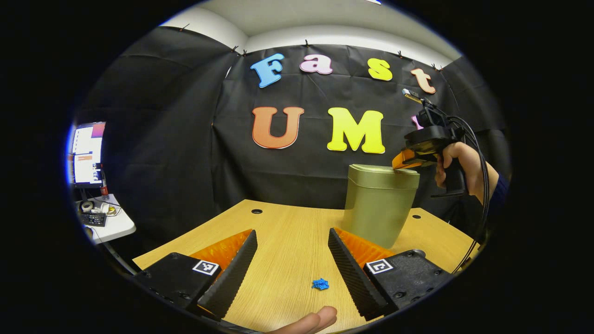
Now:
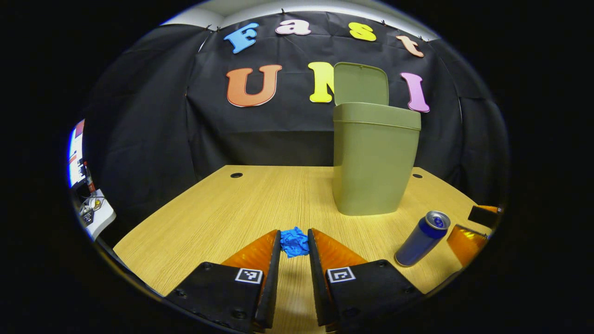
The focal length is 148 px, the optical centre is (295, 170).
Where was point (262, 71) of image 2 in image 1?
[286, 113]
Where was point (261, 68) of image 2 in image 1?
[285, 110]
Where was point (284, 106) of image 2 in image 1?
[304, 152]
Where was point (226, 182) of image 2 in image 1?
[247, 217]
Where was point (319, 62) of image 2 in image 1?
[338, 108]
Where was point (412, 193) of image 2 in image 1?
[409, 233]
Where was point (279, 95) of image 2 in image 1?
[300, 141]
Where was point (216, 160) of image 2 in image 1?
[236, 194]
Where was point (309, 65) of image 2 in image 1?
[329, 110]
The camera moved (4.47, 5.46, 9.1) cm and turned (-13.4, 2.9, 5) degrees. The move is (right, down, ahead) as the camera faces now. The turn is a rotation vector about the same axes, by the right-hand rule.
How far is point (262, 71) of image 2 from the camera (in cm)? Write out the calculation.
Same point in image 1: (286, 113)
Lens distortion: too large to triangulate
Depth by eye ≈ 60.8 cm
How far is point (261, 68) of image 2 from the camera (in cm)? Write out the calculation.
Same point in image 1: (285, 110)
Lens distortion: too large to triangulate
Depth by eye ≈ 60.2 cm
